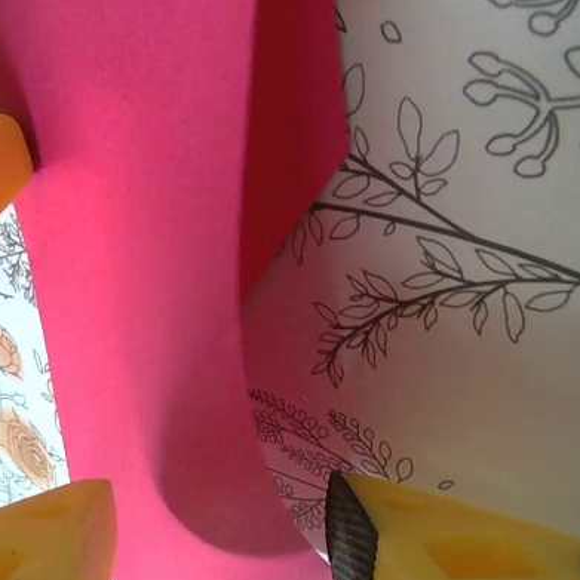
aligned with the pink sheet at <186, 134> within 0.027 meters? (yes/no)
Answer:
No
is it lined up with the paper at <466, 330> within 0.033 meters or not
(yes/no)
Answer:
No
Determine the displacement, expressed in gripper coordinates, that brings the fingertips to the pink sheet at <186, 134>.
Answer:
Left 0.006 meters, up 0.053 meters and forward 0.029 meters
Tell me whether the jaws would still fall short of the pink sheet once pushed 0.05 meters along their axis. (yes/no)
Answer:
No
